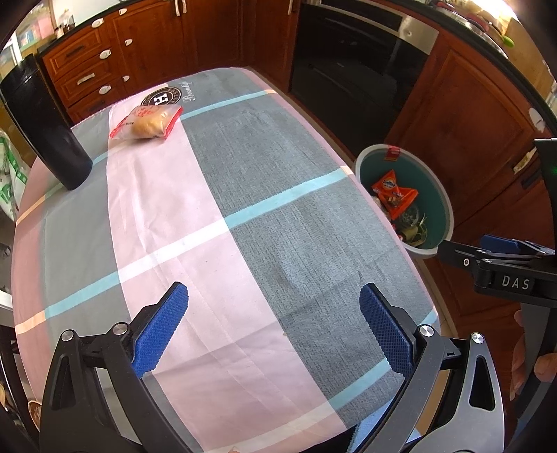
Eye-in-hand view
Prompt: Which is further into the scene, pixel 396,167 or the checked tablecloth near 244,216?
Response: pixel 396,167

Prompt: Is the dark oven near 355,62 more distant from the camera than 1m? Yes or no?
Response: no

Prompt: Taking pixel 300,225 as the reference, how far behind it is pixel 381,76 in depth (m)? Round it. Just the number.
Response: 0.26

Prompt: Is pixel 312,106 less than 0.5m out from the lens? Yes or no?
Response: no

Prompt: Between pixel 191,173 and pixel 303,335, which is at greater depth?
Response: pixel 191,173

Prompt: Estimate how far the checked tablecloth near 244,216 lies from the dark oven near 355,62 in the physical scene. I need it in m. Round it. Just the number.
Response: 0.70

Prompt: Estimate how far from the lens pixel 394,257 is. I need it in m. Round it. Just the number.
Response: 0.21

